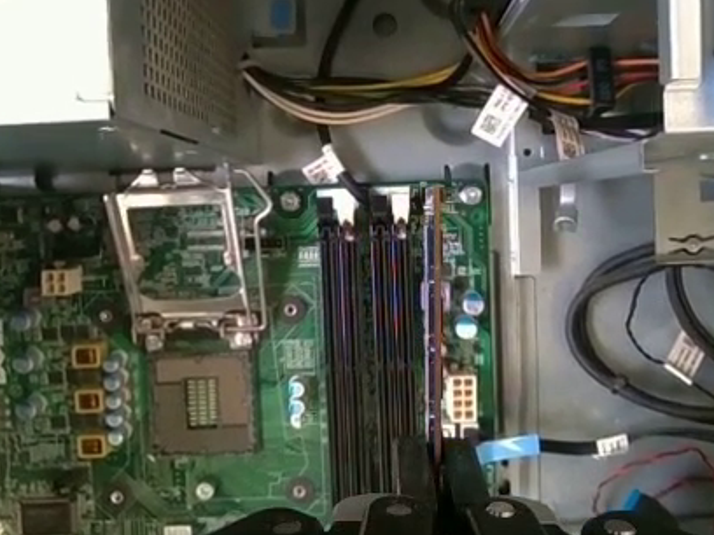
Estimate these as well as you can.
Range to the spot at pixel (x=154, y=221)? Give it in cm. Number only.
27.9
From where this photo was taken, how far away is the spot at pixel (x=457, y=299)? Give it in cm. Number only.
27.7
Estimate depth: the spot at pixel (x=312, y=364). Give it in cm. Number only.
28.2
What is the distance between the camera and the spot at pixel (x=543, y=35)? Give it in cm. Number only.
22.6
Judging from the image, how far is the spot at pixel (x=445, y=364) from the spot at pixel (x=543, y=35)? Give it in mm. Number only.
129
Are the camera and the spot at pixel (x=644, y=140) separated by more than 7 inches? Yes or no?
No
